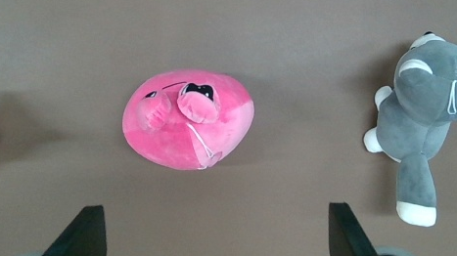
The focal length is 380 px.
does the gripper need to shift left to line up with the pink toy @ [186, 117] yes
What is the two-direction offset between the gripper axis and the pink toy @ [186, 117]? left: 5.6 cm and down: 3.3 cm
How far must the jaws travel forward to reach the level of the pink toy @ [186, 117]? 31.2 cm
